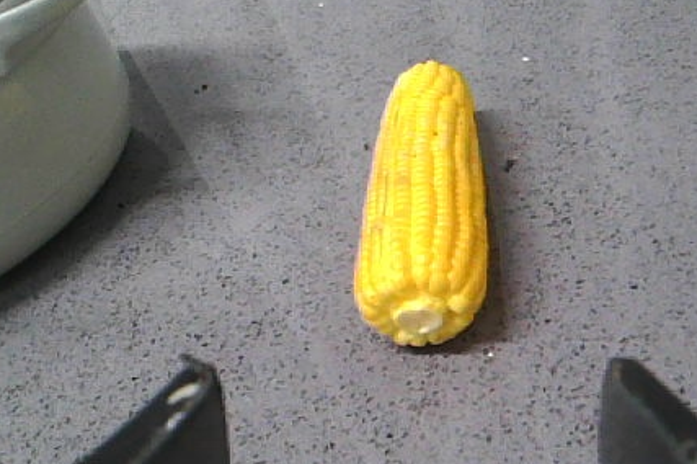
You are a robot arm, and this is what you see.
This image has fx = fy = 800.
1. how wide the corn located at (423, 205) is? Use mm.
Somewhere near 49 mm.
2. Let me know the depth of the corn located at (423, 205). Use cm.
The corn located at (423, 205) sits about 30.3 cm away.
